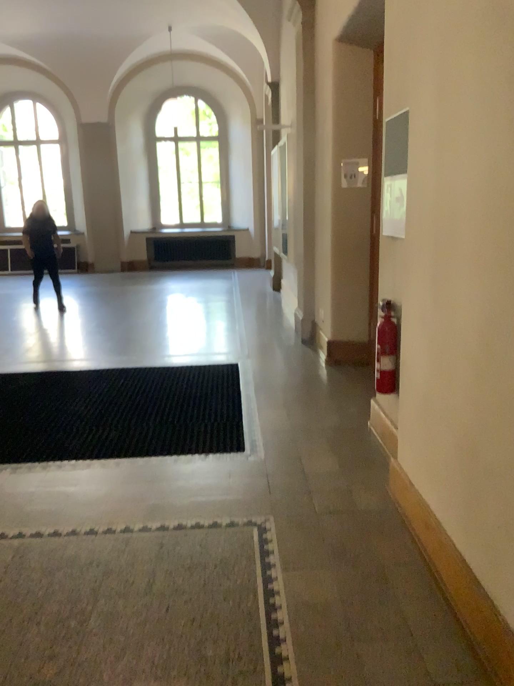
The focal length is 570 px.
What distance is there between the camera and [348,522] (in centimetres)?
256

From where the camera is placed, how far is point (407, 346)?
2641 mm

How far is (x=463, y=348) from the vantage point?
190cm

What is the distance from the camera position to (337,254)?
4848mm

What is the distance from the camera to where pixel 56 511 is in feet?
8.85

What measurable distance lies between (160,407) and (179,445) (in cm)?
66

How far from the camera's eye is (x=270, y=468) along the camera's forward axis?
3088 mm

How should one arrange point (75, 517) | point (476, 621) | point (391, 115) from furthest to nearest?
point (391, 115) > point (75, 517) > point (476, 621)

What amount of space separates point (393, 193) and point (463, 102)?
116 centimetres

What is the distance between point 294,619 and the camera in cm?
197

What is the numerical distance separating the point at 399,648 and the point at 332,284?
3.34m

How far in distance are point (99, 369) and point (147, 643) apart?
325 centimetres

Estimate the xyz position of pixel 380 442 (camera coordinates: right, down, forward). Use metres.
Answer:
(0.72, 0.62, 3.31)

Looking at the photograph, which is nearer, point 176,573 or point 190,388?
point 176,573

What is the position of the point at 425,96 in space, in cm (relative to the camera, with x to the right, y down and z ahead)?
(66, -92, 221)

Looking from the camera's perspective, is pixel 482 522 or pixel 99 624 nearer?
pixel 482 522

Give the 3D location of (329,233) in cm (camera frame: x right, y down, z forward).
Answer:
(61, -85, 478)

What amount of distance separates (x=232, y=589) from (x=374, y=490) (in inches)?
39.0

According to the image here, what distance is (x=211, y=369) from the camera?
4.79 meters

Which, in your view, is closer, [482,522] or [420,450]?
[482,522]

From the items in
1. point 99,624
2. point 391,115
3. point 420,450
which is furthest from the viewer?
point 391,115

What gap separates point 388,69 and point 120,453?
2624 millimetres

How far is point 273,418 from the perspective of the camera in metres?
3.78
